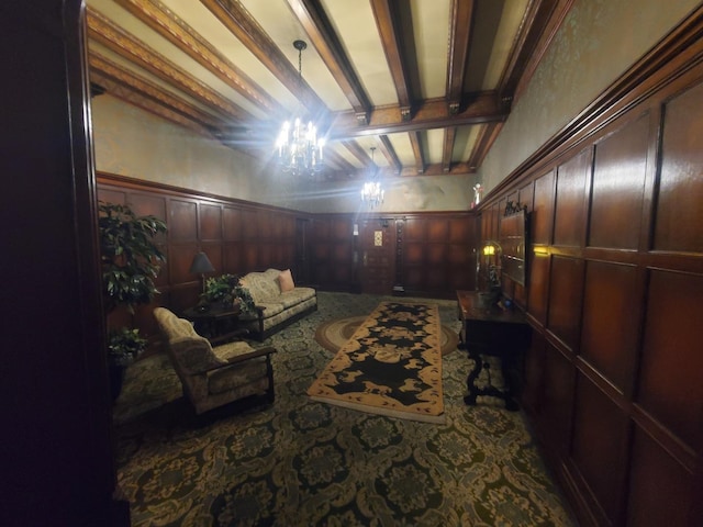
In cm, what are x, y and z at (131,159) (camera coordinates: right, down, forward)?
(-266, -125, 322)

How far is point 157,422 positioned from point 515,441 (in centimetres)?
288

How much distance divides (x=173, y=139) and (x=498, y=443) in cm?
498

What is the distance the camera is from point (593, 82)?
5.07ft

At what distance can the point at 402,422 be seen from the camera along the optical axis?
2.26m

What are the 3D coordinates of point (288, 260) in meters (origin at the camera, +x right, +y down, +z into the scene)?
(-1.55, -0.07, 6.55)

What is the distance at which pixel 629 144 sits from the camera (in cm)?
122

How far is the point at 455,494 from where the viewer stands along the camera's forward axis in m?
1.64

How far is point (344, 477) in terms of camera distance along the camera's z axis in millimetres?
1754

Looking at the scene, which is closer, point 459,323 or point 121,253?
point 121,253

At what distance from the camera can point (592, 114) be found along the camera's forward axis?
1.43 metres

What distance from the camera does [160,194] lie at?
11.7 feet

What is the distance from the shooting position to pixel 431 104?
3396 mm

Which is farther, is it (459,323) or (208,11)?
(459,323)

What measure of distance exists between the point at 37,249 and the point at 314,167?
300 cm

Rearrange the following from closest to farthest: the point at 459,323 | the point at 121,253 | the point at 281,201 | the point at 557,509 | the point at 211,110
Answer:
the point at 557,509
the point at 121,253
the point at 211,110
the point at 459,323
the point at 281,201

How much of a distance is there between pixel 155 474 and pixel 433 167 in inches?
270

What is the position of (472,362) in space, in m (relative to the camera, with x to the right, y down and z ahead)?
(1.52, 1.25, 3.35)

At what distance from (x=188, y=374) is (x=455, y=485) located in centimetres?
202

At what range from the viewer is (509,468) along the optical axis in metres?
1.82

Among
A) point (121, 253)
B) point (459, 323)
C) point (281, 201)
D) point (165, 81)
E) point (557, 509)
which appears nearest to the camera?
point (557, 509)

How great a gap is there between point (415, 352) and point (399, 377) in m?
0.68

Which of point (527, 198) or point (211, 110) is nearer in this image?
point (527, 198)
